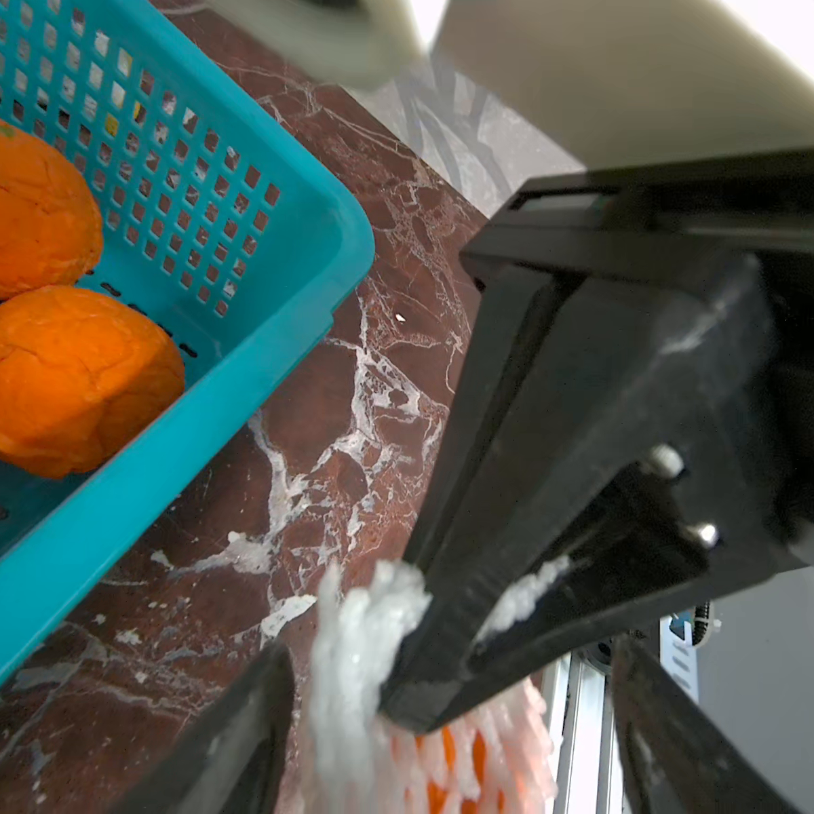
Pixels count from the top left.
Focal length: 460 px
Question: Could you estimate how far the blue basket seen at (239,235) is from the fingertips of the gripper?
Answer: approximately 199 millimeters

